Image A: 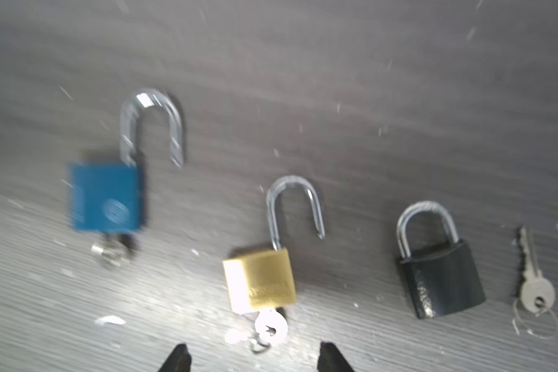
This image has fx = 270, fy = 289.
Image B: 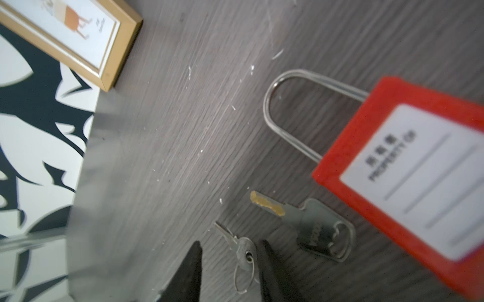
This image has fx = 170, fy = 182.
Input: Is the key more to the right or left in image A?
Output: right
